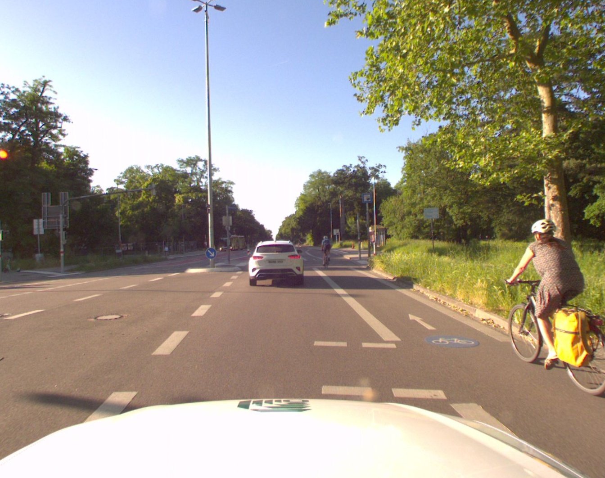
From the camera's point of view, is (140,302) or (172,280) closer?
(140,302)

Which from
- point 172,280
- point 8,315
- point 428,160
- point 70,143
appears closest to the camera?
point 8,315

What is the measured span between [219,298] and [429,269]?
708 centimetres

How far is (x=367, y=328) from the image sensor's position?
7.39 m

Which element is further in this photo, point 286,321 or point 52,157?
point 52,157

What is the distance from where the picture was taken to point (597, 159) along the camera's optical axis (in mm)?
48708

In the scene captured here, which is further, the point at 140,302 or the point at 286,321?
the point at 140,302

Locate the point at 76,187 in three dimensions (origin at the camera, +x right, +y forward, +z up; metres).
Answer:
(-28.09, 51.79, 6.26)

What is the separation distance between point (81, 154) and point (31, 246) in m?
19.8

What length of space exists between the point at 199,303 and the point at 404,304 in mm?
4732

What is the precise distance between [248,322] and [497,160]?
6.30 metres

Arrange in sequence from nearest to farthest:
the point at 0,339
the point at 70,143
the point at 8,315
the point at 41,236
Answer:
the point at 0,339, the point at 8,315, the point at 41,236, the point at 70,143

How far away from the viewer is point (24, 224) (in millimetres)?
36645

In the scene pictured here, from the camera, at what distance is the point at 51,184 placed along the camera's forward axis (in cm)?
3886

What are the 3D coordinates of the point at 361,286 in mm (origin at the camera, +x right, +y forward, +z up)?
(1725, 13490, -1429)

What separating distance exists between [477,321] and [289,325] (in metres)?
3.35

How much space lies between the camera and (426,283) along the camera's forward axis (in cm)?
1245

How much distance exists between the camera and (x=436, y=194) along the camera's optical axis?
65.3 meters

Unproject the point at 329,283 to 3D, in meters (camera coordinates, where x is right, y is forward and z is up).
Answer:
(0.82, 14.34, -1.44)

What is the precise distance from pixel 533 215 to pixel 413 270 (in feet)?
183

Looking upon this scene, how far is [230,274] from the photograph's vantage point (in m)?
19.1

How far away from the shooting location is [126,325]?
7.54 m

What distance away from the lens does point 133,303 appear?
34.1 feet
